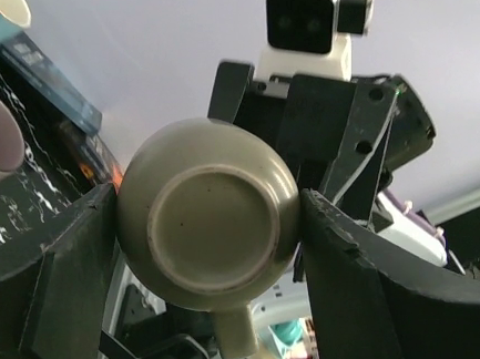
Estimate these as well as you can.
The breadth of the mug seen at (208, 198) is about 56 mm.
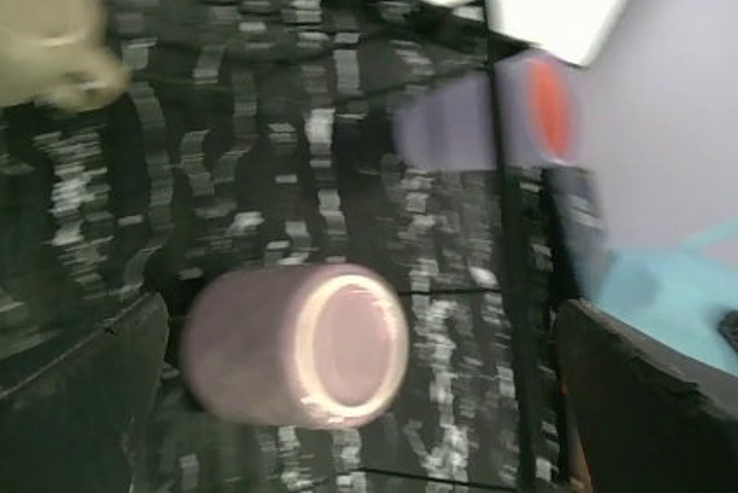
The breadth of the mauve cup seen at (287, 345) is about 77 mm.
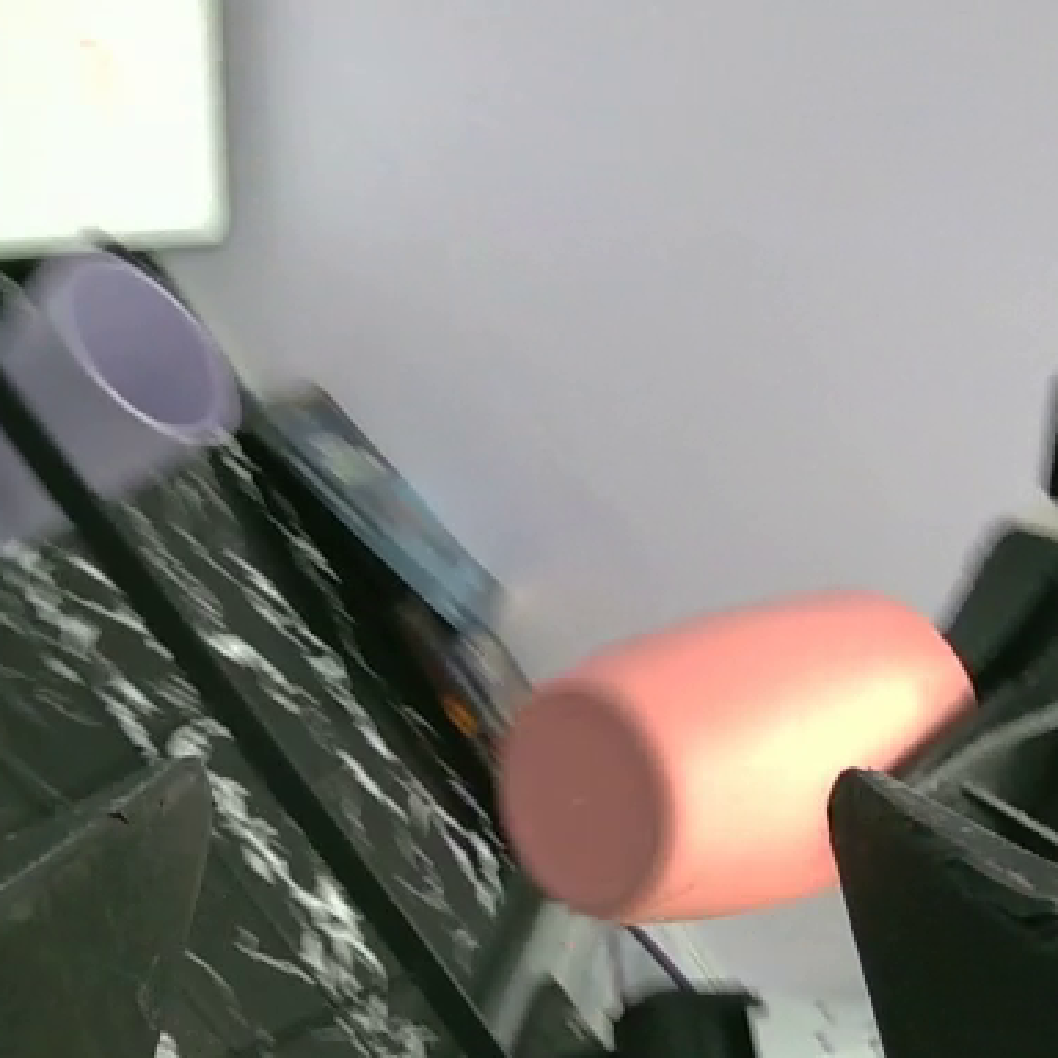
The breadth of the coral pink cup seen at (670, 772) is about 65 mm.
